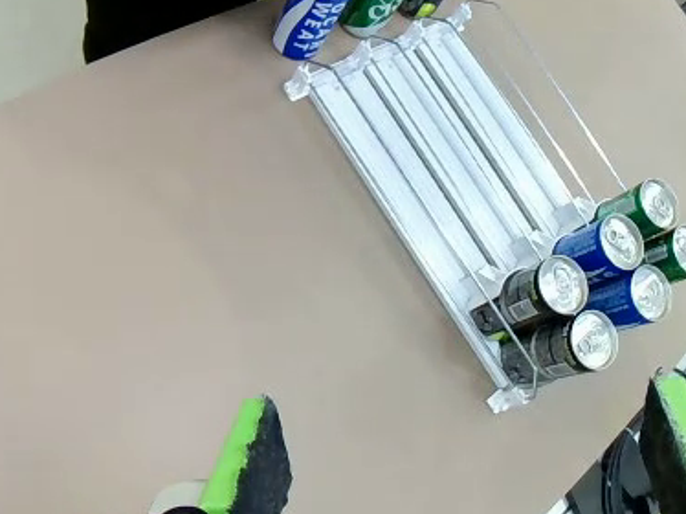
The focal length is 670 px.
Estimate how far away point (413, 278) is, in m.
0.629
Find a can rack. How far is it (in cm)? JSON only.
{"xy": [448, 160], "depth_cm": 68.3}
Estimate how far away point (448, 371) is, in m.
0.613
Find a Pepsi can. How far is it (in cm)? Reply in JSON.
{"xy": [637, 298], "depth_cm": 55.6}
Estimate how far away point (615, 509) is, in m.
0.793
